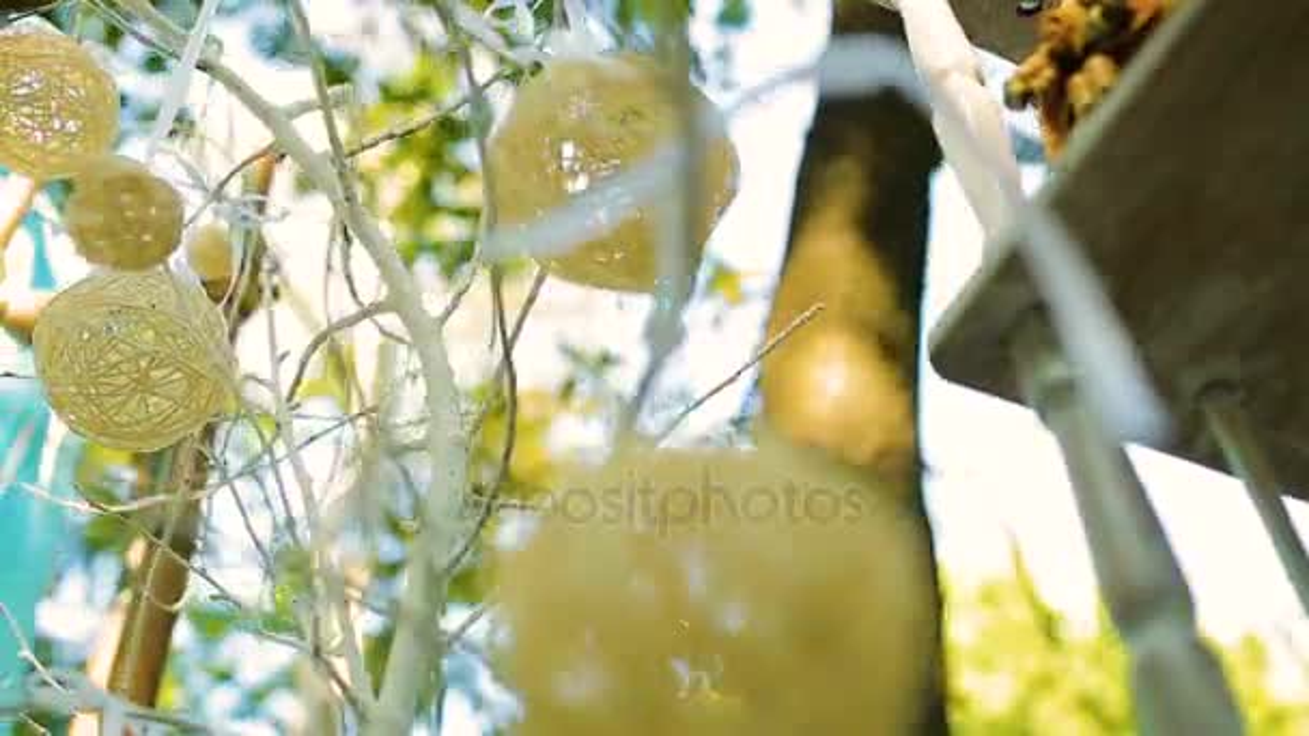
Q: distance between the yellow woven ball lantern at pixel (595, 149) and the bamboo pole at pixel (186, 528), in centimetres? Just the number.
74.5
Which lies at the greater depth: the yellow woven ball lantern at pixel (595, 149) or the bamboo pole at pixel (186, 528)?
bamboo pole
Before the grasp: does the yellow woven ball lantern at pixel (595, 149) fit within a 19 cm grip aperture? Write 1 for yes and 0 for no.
1
